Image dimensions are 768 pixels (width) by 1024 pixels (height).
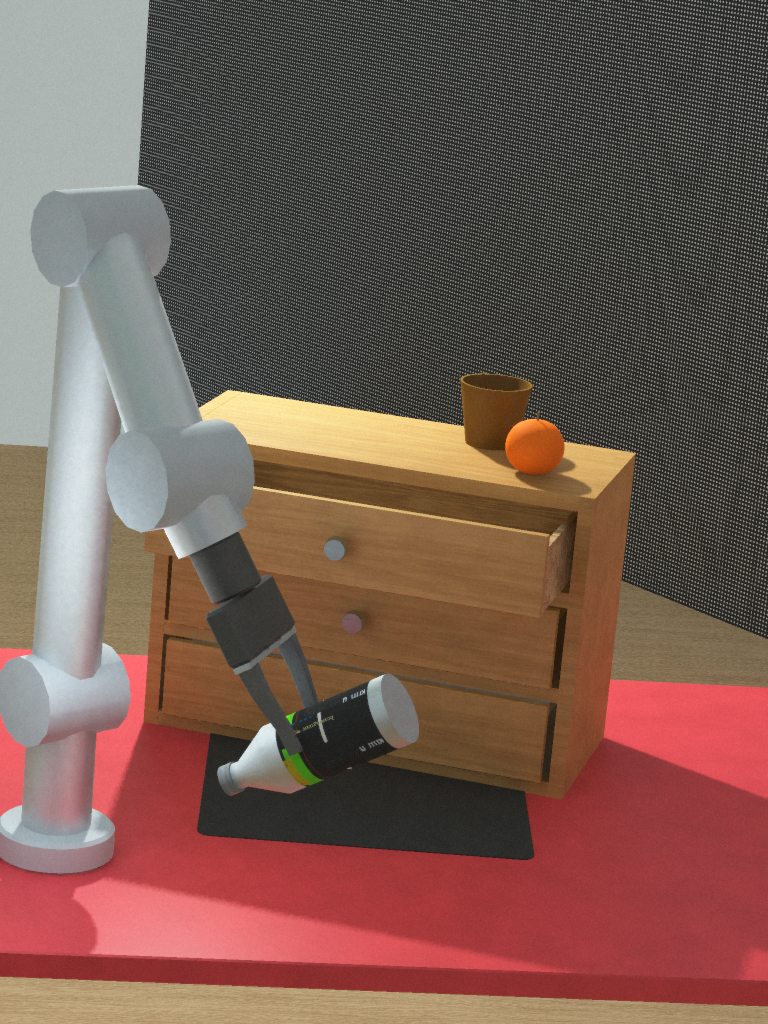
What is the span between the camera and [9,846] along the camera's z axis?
3.054m

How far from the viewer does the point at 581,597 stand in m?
3.315

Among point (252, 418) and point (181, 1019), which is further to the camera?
point (181, 1019)

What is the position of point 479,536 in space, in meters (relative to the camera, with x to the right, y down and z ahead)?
(0.105, 0.027, 3.213)

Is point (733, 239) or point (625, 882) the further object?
point (733, 239)

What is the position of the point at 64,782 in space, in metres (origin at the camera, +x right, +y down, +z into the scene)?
(-0.334, 0.283, 3.044)

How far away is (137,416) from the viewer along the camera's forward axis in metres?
2.746

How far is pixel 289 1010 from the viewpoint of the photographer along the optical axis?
4763mm

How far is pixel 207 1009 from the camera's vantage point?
15.552ft

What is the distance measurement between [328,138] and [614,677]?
6.846 ft

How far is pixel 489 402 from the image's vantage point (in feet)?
11.245

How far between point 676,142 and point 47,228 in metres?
4.221

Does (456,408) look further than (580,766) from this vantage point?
Yes

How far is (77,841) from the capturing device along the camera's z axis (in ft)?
10.008

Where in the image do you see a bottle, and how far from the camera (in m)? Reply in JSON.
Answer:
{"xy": [328, 739], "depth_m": 2.718}

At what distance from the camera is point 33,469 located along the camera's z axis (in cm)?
776.5

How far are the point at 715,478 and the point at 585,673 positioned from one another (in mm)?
3615

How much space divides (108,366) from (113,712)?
430 mm
